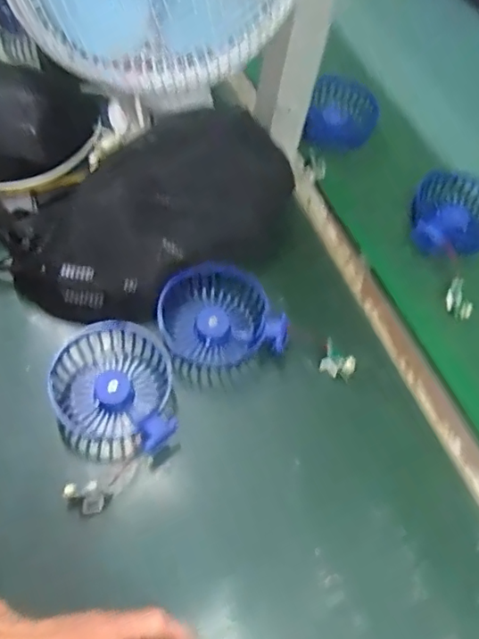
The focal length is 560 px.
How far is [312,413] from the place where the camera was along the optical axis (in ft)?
1.472

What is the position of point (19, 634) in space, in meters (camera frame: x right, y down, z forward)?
(-0.121, 0.173, 0.306)

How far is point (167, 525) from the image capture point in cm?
41.2

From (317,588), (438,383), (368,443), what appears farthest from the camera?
(438,383)

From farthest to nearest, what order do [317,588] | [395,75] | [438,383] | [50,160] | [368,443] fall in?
[395,75] → [50,160] → [438,383] → [368,443] → [317,588]

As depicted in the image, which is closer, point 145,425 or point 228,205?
point 145,425

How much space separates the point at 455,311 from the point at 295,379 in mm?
167

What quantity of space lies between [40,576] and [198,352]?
20.0 cm

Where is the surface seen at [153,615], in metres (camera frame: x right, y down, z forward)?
(-0.048, 0.166, 0.314)

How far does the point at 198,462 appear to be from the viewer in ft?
1.427

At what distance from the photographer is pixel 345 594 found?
38.6 centimetres

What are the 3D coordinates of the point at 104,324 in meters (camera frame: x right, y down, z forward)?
(-0.104, 0.004, 0.430)

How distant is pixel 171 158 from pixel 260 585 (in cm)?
33.2

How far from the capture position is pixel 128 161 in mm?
461

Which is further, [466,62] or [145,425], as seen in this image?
[466,62]

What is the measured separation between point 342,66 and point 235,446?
624 millimetres

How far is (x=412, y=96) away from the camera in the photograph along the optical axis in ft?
2.891

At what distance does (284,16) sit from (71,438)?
367mm

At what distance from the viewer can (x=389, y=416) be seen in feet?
1.471

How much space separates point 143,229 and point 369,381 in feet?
0.740

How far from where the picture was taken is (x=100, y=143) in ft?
1.797

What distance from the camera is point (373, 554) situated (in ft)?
1.316
